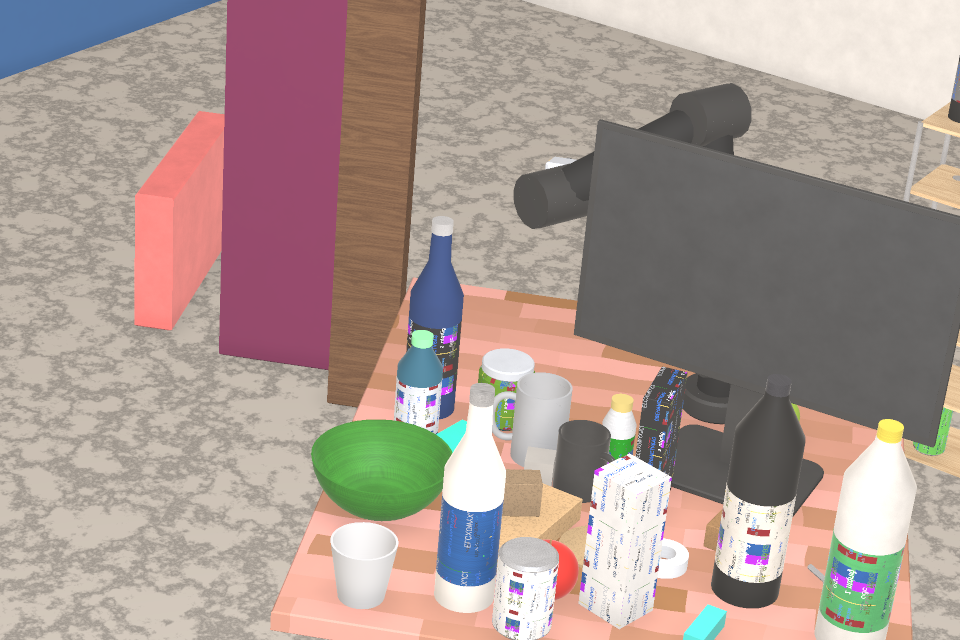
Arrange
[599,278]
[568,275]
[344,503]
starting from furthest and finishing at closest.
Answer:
[568,275] → [599,278] → [344,503]

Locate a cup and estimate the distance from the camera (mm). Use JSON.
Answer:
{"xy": [363, 563], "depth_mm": 2574}

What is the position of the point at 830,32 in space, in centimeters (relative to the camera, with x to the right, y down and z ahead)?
(101.2, -83.0, 607.7)

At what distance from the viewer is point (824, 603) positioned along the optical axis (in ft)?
8.562

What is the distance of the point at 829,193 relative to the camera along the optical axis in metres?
2.733

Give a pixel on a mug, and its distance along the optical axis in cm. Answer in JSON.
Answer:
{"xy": [580, 456], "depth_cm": 284.3}

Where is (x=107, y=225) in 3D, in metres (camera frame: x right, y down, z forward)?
(-0.882, -0.224, 4.983)

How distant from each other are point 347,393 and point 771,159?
5.939 feet

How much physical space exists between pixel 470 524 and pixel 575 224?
2681 mm

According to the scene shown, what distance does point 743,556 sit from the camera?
2.654 m

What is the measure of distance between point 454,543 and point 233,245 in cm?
187.3

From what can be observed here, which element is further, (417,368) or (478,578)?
(417,368)

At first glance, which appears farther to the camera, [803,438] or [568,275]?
[568,275]

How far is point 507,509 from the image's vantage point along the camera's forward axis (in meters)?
2.765

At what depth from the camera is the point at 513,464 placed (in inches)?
116.23

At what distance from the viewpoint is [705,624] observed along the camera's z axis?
260.9 cm

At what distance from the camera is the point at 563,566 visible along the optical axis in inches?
103.57

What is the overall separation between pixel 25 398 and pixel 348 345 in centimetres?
66.1

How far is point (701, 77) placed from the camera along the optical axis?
20.229ft
